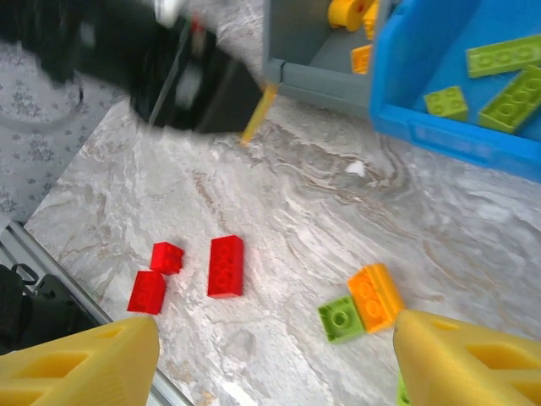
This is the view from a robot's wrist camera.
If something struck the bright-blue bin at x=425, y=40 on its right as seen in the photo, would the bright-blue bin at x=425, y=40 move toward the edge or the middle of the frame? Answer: the middle
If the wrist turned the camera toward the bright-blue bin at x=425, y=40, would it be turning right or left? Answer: right
